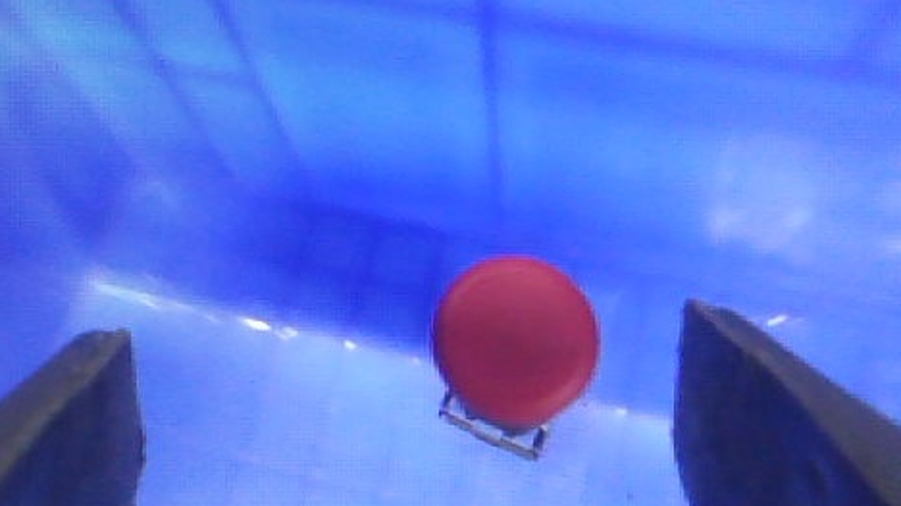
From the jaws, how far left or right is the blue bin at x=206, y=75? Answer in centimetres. left: 5.4 centimetres
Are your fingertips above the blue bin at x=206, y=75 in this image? no
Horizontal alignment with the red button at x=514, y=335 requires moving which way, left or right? right
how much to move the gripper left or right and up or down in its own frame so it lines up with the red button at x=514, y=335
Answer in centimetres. right: 2.6 centimetres, then down: 5.2 centimetres
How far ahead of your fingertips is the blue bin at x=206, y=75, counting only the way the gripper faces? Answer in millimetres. about 150 millimetres
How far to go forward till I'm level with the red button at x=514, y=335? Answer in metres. about 0.094 metres
